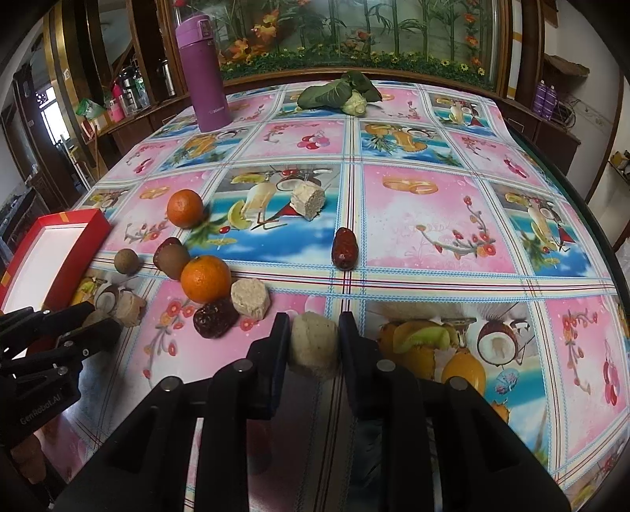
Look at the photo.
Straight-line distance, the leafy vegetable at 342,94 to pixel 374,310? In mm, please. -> 348 mm
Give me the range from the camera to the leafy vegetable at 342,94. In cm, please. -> 32.0 cm
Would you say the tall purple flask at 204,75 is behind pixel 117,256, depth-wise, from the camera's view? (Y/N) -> Y
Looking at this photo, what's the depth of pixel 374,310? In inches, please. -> 5.3 in
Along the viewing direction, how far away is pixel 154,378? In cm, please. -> 11.2 cm
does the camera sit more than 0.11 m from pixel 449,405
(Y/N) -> N
